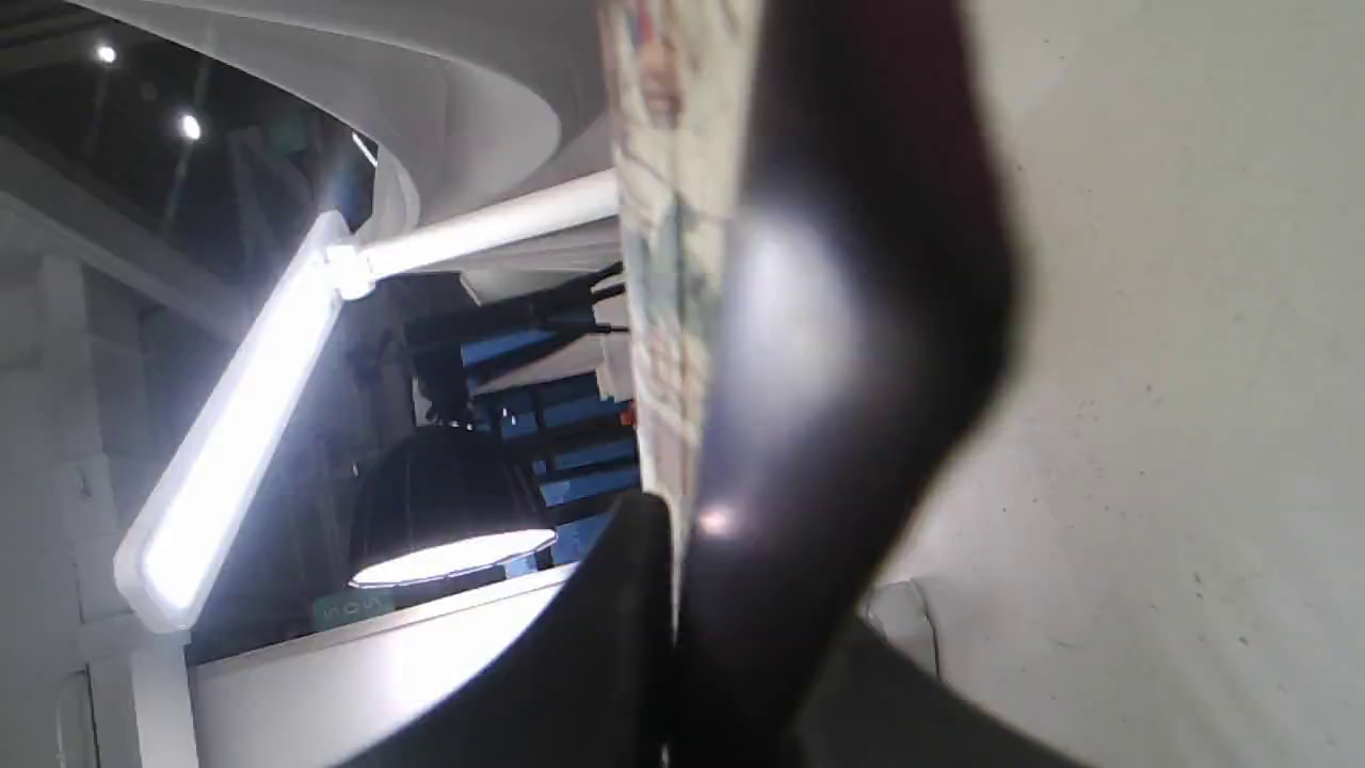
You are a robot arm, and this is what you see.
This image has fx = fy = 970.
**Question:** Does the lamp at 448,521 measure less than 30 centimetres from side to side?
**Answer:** No

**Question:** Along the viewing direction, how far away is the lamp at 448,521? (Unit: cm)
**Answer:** ~361.7 centimetres

